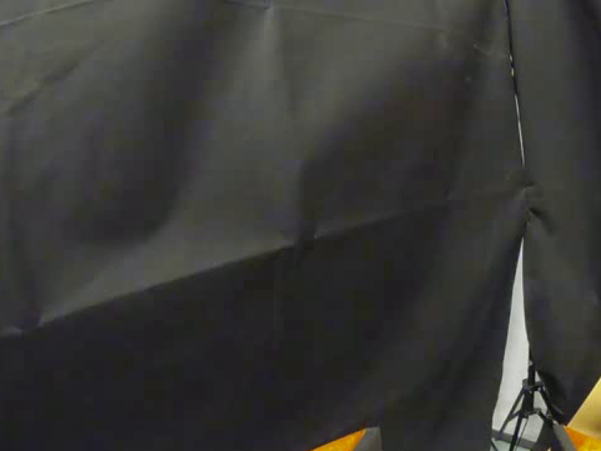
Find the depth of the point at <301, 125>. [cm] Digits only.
52.4
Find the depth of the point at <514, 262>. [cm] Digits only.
92.4
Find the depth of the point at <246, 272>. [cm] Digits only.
49.6
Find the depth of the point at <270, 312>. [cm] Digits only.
52.1
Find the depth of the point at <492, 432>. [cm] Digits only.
113.1
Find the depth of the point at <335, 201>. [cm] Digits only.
56.9
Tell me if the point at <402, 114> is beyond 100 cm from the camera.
No.
